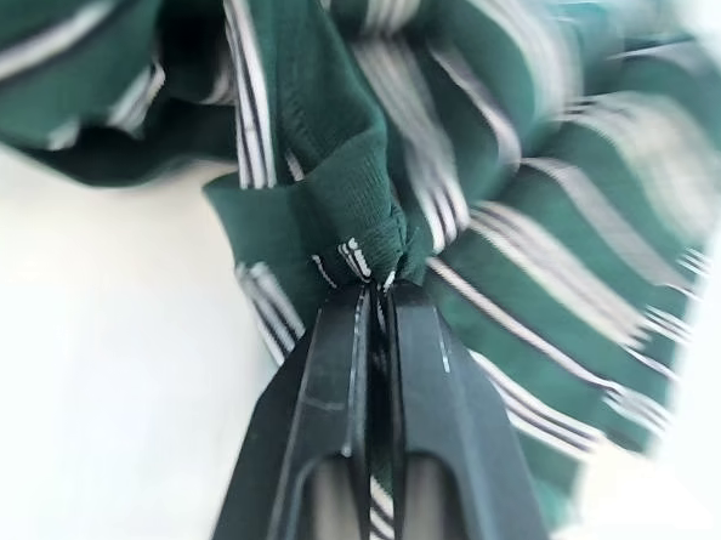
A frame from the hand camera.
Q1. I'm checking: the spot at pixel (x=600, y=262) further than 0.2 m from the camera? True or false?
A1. false

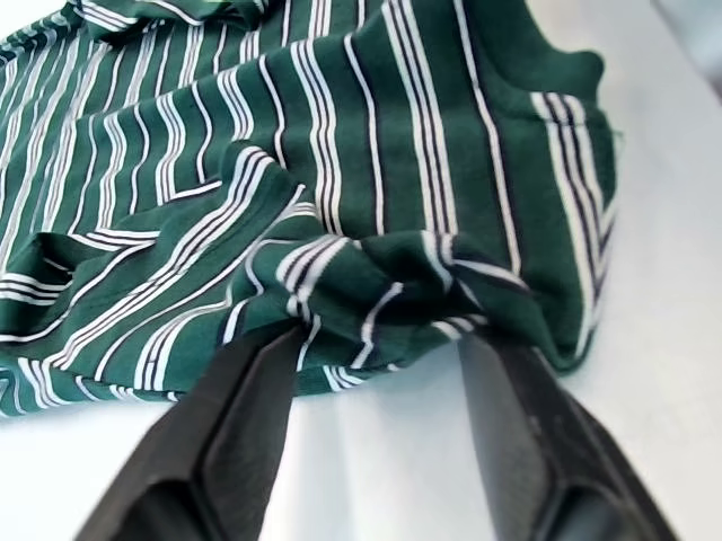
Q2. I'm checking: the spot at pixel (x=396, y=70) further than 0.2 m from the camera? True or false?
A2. false

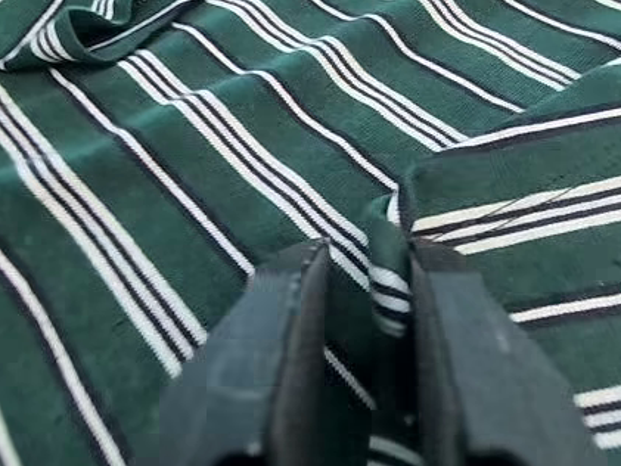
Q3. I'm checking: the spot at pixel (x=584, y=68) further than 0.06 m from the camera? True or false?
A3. true

